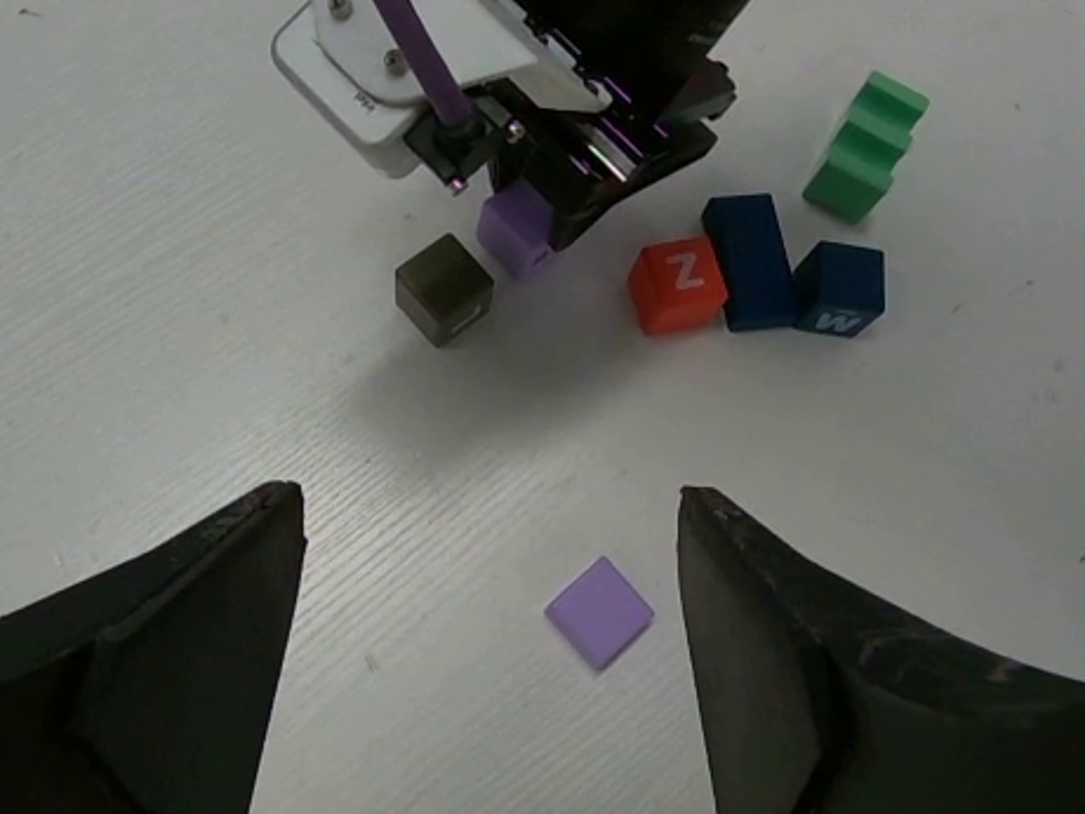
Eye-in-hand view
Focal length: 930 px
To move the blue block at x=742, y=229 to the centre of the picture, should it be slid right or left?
Left.
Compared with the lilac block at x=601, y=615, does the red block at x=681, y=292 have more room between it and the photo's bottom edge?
Yes.
